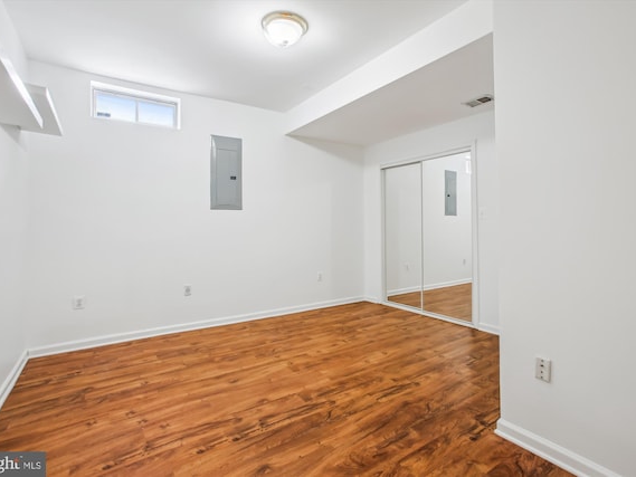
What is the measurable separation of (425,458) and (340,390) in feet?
2.51

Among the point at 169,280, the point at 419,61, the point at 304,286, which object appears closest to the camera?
the point at 419,61

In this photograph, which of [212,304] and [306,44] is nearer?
[306,44]

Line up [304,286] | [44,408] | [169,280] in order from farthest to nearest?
[304,286], [169,280], [44,408]

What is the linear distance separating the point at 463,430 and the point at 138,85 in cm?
412

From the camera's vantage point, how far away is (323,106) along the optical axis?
11.5 ft

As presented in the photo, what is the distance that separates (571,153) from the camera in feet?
4.51

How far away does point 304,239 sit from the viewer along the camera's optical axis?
14.4 ft

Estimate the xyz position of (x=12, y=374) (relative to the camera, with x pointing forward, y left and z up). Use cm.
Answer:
(238, 225, -101)

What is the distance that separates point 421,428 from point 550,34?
2098 millimetres

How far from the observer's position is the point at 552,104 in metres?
1.44

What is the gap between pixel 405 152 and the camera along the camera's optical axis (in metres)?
4.35

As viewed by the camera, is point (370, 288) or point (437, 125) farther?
point (370, 288)

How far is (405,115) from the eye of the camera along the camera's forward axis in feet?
11.4

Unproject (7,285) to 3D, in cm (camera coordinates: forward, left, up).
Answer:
(227, 219, -33)

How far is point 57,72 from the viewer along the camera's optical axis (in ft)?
9.74

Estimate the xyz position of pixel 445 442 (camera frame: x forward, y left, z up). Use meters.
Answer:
(1.60, -0.66, -1.05)

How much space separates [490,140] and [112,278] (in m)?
4.21

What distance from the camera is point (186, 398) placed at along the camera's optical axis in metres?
2.12

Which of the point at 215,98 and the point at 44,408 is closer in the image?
the point at 44,408

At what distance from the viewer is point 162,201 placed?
3443 millimetres

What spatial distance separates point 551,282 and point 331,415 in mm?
1396

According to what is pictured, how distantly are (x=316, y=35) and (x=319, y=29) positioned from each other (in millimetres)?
75
